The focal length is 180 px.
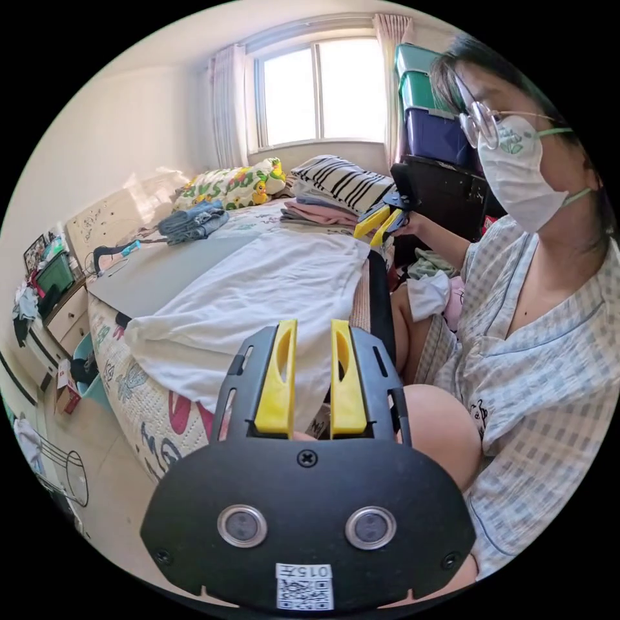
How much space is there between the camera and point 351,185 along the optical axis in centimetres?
62.9

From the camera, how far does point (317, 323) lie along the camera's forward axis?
28.5 centimetres

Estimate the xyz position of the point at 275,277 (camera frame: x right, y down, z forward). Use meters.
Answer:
(-0.082, -0.088, 0.403)

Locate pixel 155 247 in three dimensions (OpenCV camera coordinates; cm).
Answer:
(-94.9, -41.9, 80.9)

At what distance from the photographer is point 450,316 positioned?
61.3 cm

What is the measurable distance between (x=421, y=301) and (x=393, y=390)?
621 mm

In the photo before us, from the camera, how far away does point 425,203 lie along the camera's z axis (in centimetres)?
95.1

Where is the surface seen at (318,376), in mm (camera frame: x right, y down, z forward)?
(8, 76, 221)

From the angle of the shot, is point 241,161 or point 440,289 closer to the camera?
point 440,289

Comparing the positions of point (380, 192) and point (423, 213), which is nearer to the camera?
point (380, 192)

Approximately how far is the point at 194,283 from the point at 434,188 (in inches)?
55.36

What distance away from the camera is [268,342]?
98mm

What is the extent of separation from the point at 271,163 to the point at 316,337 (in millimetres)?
1737

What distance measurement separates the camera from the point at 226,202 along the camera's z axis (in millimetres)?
1234

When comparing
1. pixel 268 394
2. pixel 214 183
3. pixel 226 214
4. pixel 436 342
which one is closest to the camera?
pixel 268 394

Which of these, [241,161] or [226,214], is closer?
[226,214]

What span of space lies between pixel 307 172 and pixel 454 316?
856 mm

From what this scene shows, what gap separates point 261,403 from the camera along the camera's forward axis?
68 mm

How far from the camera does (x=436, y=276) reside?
73.1cm

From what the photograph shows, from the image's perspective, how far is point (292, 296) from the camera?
0.35 m

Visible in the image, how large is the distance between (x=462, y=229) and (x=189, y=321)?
1500 millimetres

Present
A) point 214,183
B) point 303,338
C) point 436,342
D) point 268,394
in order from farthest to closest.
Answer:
point 214,183 > point 436,342 > point 303,338 > point 268,394

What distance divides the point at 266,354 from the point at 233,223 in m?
1.00
